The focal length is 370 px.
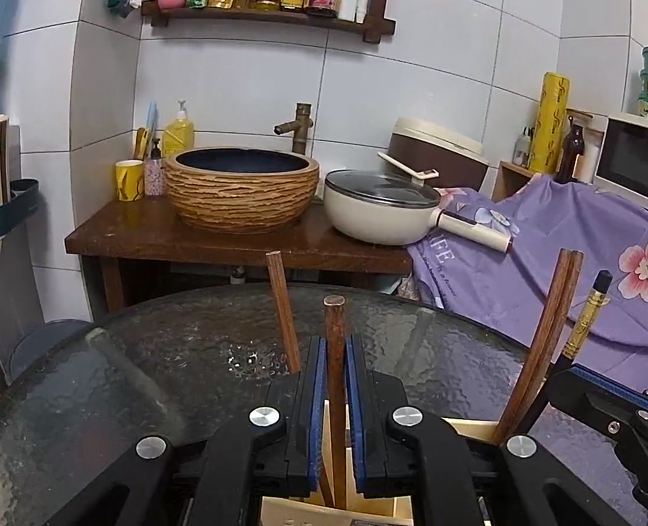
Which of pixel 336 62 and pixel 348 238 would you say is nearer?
pixel 348 238

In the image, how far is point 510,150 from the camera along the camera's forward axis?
3.983ft

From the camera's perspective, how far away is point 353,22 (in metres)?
0.901

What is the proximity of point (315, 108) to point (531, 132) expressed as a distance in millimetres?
778

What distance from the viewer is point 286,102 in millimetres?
1061

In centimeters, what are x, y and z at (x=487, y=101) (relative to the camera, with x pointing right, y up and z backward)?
(57.8, 57.1, -112.5)

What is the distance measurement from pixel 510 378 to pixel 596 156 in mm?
843

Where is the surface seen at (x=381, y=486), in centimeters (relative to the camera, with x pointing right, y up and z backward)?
(1.2, -4.7, -6.7)

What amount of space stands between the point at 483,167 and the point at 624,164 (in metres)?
0.442

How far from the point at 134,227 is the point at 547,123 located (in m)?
1.267

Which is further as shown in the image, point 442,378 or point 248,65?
point 248,65

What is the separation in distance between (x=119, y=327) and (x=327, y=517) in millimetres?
435

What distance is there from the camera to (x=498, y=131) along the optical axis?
3.860 feet

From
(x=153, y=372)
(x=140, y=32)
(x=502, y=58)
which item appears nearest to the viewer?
(x=153, y=372)

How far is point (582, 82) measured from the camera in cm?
95.0

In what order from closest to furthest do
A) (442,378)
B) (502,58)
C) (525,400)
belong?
(525,400), (442,378), (502,58)

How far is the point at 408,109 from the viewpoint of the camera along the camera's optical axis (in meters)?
1.115

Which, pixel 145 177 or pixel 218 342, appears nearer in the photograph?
pixel 218 342

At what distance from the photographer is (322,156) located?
115.0cm

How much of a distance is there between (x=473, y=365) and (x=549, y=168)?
2.942 feet

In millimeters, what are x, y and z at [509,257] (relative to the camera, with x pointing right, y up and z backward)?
(424, 10, -767)

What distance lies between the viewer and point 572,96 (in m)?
1.014

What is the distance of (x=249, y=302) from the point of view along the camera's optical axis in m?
0.575
